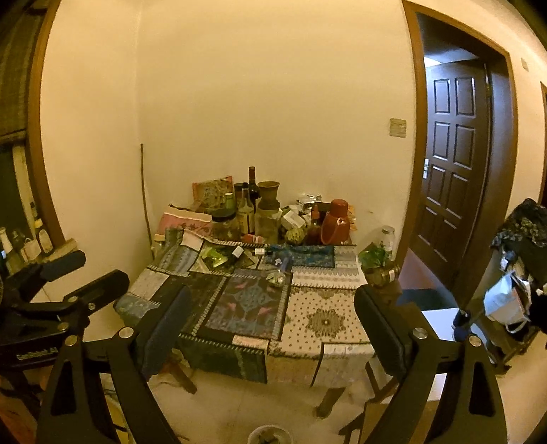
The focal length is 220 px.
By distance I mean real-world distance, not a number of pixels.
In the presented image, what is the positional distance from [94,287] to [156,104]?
120.8 cm

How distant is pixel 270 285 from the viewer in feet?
2.051

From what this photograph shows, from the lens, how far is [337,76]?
0.787 metres

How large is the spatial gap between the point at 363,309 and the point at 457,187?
6.166ft

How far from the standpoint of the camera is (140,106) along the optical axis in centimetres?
94.5

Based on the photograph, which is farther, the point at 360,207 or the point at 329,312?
the point at 360,207

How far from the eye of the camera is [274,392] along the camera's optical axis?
2.762 ft

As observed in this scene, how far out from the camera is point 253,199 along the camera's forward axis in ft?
2.953

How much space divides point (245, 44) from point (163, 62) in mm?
465

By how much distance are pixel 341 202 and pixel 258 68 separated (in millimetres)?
713

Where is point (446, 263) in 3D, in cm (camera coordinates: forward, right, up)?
(142.5, 149.8, -34.2)

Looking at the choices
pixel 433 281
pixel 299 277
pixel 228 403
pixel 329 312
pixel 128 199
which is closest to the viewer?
pixel 329 312

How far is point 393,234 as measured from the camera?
97.7 centimetres

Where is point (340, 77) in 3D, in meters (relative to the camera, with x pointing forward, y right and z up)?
(0.787, 0.301, 0.650)

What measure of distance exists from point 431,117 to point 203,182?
1993 mm

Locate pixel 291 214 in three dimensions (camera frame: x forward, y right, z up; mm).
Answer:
(931, 77, 34)

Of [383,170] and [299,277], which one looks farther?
[383,170]

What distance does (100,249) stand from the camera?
2.760ft

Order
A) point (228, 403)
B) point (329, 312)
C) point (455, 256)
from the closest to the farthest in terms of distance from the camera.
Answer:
point (329, 312)
point (228, 403)
point (455, 256)

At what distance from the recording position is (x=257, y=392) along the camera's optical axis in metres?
0.845

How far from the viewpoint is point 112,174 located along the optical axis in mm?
892

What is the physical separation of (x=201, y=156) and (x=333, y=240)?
0.762 meters

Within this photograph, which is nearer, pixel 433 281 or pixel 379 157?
pixel 379 157
